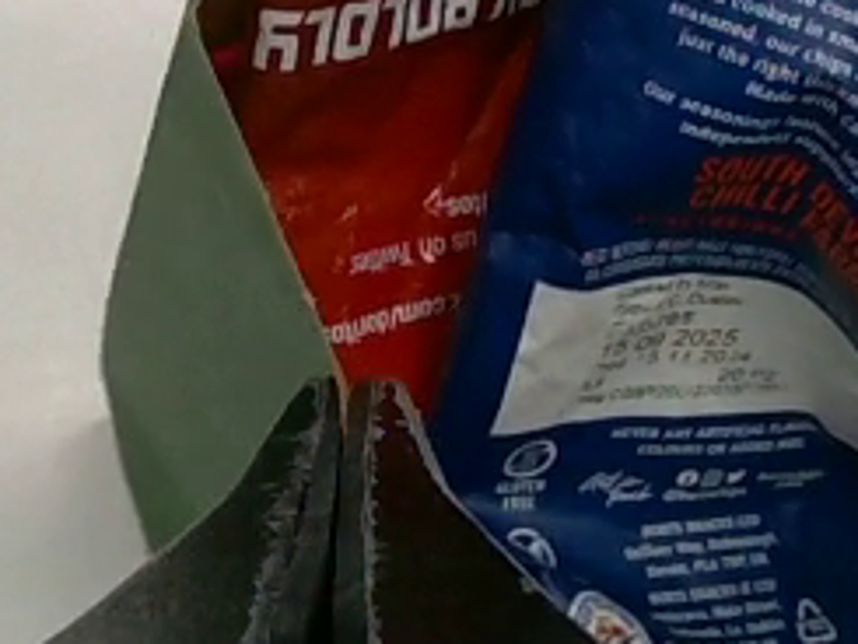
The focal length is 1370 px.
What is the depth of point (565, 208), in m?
0.164
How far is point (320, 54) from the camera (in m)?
0.159
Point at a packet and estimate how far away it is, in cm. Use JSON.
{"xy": [376, 36], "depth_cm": 16.1}
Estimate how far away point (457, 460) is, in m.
0.176
